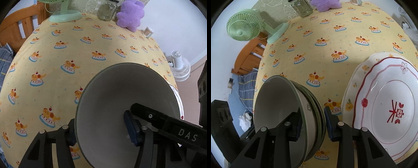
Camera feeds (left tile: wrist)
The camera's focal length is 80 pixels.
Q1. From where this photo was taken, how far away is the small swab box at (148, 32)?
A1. Approx. 38.5 centimetres.

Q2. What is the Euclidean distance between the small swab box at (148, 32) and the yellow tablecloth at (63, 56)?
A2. Approx. 49.8 centimetres.

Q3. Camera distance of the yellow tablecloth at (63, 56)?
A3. Approx. 18.2 centimetres.

